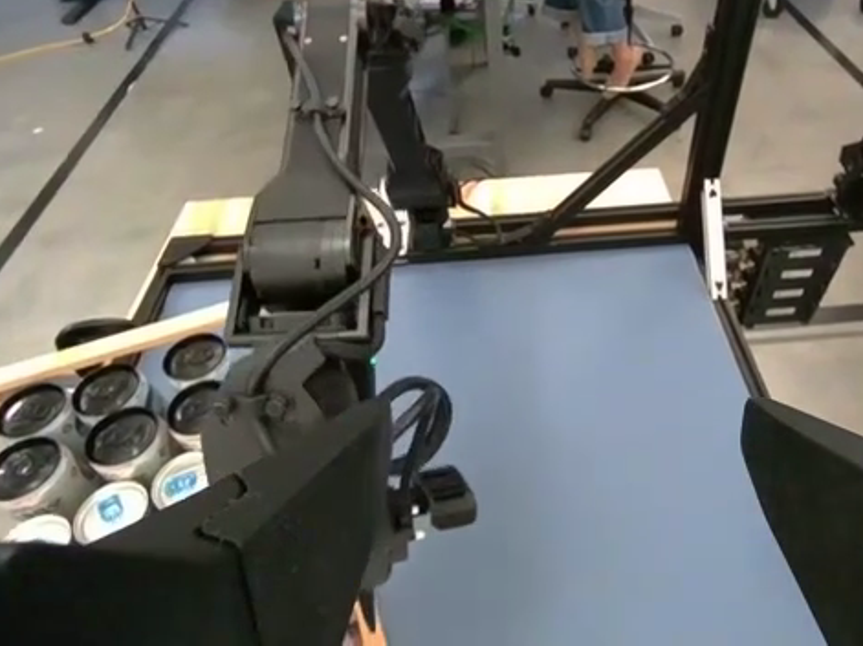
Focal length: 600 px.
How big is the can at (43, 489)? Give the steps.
True size ≈ 7.4 cm
Edges: (4, 450), (69, 514)
Size in the image = √((69 − 4)² + (514 − 450)²) = 91 px
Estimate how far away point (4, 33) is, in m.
3.55
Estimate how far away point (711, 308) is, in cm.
75.0
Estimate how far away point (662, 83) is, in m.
2.84
